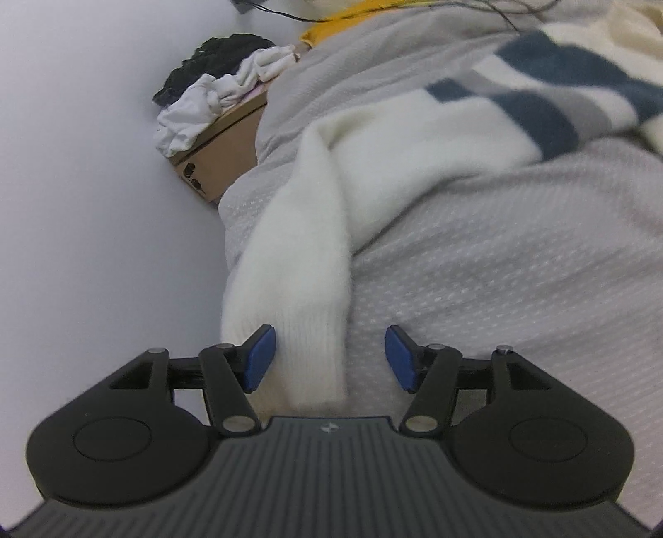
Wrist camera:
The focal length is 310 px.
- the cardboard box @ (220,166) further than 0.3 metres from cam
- yes
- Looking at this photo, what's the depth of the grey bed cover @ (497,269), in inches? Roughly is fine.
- ~6 inches
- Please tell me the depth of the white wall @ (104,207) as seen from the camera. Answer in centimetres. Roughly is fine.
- ~56 centimetres
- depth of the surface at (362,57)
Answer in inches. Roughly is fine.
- ~15 inches
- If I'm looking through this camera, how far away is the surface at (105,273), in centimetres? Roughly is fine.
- ~54 centimetres
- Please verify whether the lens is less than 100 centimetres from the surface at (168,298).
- yes
